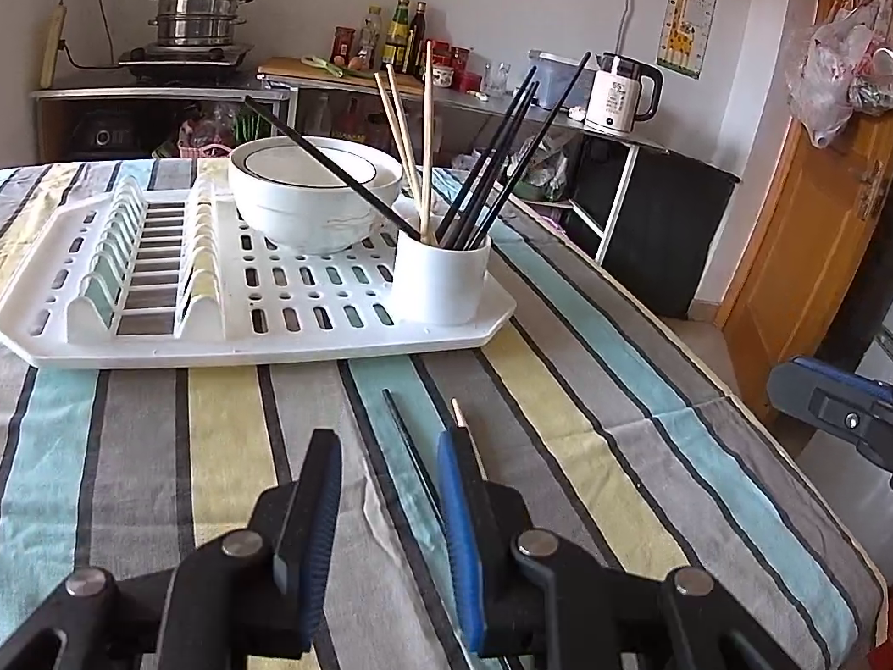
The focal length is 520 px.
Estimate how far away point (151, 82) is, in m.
1.178
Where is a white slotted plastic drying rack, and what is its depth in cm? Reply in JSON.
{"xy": [132, 279], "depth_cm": 37.7}
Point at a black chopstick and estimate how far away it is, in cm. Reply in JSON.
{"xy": [476, 240], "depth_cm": 38.0}
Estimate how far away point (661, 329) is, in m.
0.453
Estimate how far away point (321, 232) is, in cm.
41.5
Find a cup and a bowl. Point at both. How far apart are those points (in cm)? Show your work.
Cup: pixel (438, 286), depth ~ 36.3 cm
Bowl: pixel (288, 198), depth ~ 38.9 cm
Gap across the image ~ 13.1 cm
Depth gap = 38.9 - 36.3 = 2.6 cm
Distance = sqrt(gap across the image**2 + depth gap**2) = sqrt(13.1**2 + 2.6**2) = 13.4 cm
